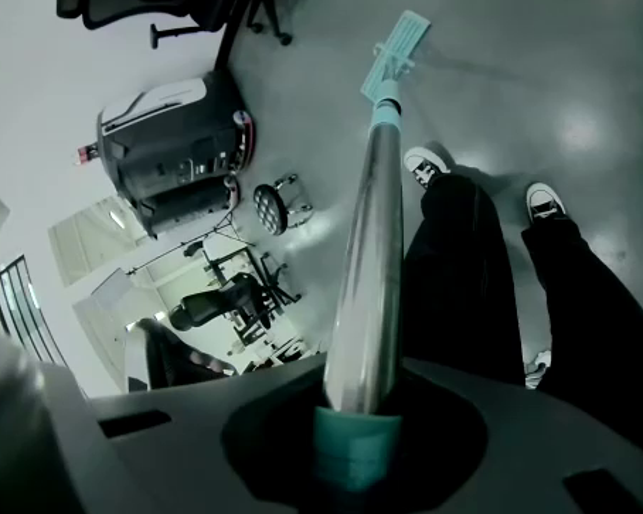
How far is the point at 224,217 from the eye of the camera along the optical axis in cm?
248.1

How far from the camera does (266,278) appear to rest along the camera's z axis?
242.9cm

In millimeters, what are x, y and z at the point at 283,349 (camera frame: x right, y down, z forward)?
(-754, 1766, 4042)

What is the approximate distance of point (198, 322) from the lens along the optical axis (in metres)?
1.703

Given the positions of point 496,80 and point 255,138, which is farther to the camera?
point 255,138

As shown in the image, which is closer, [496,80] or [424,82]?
[496,80]

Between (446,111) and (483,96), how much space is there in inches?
4.99

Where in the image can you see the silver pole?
[371,232]

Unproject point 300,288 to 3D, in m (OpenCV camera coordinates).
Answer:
(-0.206, 0.308, 2.137)

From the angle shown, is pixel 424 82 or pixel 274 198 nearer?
pixel 424 82

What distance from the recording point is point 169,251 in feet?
7.017

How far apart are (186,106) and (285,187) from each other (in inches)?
36.35

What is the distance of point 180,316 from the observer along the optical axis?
5.582 feet

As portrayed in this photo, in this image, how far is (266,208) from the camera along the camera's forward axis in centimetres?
133.2

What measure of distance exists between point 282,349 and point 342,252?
3.412 m

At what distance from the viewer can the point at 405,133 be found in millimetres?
666

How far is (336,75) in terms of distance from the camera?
2.481 feet

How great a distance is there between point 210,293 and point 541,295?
7.651 ft
